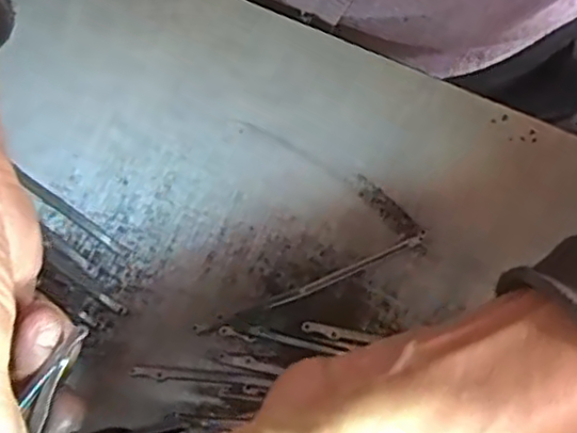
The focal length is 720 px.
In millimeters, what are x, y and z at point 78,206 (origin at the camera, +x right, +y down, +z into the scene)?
(-86, -4, 296)

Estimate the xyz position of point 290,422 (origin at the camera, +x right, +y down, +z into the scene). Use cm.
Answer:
(0.1, 4.9, 17.3)

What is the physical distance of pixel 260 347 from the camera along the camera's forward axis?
0.282 metres

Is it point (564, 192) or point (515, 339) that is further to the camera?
point (564, 192)

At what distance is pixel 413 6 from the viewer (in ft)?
0.889

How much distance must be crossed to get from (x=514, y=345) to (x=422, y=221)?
0.361 feet

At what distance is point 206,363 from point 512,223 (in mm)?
134

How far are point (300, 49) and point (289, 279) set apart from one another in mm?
98

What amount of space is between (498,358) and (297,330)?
111 millimetres

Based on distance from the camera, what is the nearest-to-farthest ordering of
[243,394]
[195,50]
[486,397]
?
[486,397] < [243,394] < [195,50]

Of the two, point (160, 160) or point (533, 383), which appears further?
point (160, 160)

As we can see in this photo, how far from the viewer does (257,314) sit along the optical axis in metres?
0.286

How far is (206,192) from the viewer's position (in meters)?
0.297

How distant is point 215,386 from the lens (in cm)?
27.7

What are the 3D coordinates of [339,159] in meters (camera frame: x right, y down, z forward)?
(0.021, -0.024, 0.298)

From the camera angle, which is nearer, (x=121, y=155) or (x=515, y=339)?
(x=515, y=339)

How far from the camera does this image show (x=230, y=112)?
30.2cm

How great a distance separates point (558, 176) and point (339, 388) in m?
0.159

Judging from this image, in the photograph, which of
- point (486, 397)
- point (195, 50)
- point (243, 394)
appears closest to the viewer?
point (486, 397)

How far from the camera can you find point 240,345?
0.282 metres

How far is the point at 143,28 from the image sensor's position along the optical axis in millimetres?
313

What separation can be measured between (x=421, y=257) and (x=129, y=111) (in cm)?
13.6

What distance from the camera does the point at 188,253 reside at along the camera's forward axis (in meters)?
0.292
